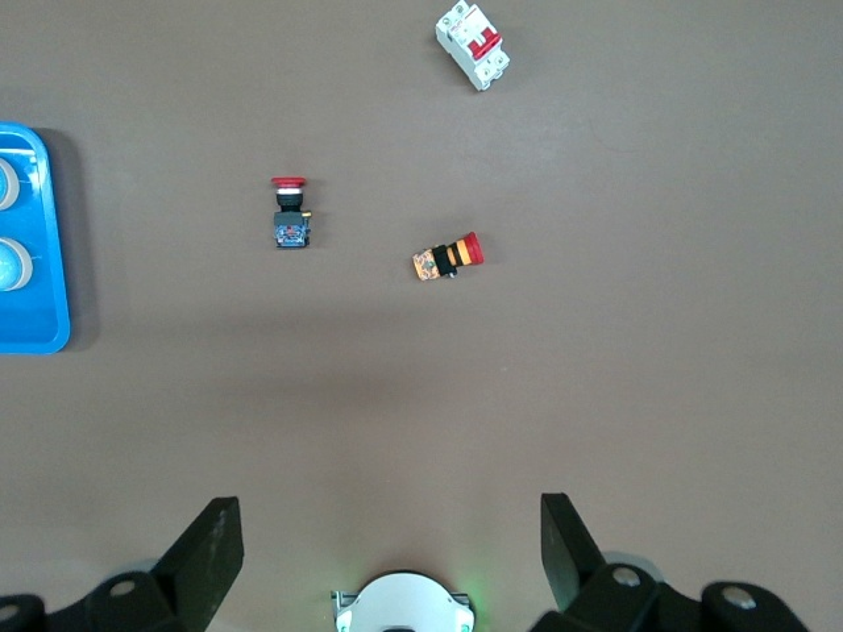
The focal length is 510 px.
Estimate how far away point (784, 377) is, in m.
0.626
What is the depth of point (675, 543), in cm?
67.5
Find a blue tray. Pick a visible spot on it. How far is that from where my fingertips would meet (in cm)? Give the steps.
Where the fingertips would meet: pixel (391, 503), depth ≈ 16.4 cm
Blue tray: pixel (33, 310), depth ≈ 62.2 cm
Ahead = object depth - fingertip depth = 62.2 - 16.4 = 45.8 cm
Right of the fingertips ≈ -47.2 cm
Down from the fingertips ≈ -7.0 cm
Total distance = √(ahead² + right² + down²) = √(45.8² + (-47.2)² + (-7.0)²) = 66.1 cm
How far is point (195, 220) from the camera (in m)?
0.599
